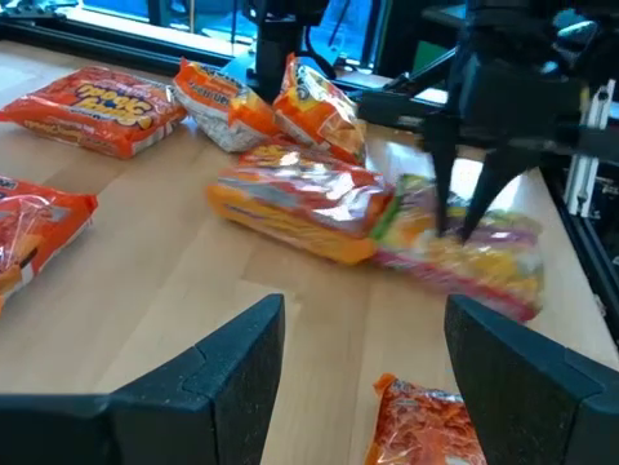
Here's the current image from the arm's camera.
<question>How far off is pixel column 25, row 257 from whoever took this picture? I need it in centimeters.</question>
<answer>Somewhere near 25.9 centimeters.</answer>
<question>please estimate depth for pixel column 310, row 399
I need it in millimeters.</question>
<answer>Close to 248 millimeters.</answer>
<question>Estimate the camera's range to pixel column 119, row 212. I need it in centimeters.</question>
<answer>Pixel column 119, row 212 sits about 34.7 centimeters away.</answer>
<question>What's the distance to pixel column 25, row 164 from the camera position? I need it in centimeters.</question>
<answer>It's roughly 37.6 centimeters from the lens.</answer>
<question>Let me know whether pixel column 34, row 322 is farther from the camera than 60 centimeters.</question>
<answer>No</answer>
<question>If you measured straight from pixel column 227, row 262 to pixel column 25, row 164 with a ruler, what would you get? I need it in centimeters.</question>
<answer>My estimate is 21.4 centimeters.</answer>
